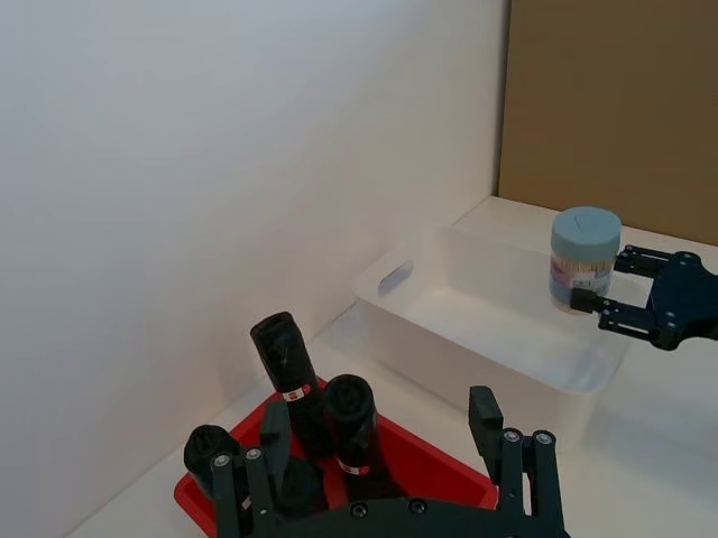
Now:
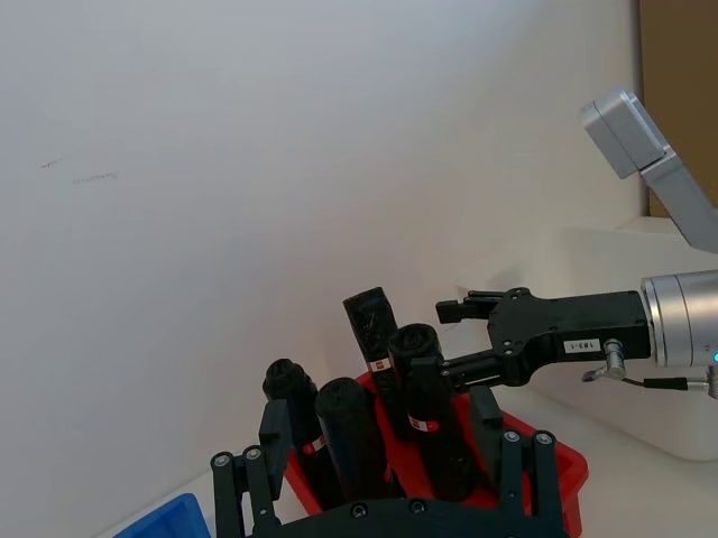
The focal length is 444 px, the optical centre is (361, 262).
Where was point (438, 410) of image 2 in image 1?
[368, 459]
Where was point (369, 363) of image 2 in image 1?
[281, 393]
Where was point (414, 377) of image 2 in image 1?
[355, 439]
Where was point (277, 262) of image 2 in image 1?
[163, 283]
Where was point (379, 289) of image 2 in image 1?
[288, 316]
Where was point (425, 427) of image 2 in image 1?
[357, 471]
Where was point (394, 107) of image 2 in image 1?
[294, 97]
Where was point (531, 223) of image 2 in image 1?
[409, 210]
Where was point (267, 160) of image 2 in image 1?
[149, 166]
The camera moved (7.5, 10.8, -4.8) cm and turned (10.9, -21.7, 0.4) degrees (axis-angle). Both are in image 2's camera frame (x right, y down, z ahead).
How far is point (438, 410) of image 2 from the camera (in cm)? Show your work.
In image 1: (368, 459)
Lens distortion: small
Without the rotation = (368, 459) rotated by (-10.9, 21.7, -0.4) degrees = (561, 596)
Shift in y = 596 - 410 = 186 px
Pixels from centre = 596 - 262 = 334 px
Depth = (focal length · move down - pixels from centre · move ahead) / shift = (444 · 10.8 - 334 · (-4.8)) / 186 = (4795.2 - (-1603.2)) / 186 = 6398.4 / 186 = 34.4 cm
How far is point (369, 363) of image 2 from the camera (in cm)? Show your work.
In image 1: (281, 393)
Lens distortion: small
Without the rotation = (281, 393) rotated by (-10.9, 21.7, -0.4) degrees = (453, 493)
Shift in y = 493 - 363 = 130 px
Pixels from centre = 493 - 262 = 231 px
Depth = (focal length · move down - pixels from centre · move ahead) / shift = (444 · 10.8 - 231 · (-4.8)) / 130 = (4795.2 - (-1108.8)) / 130 = 5904 / 130 = 45.4 cm
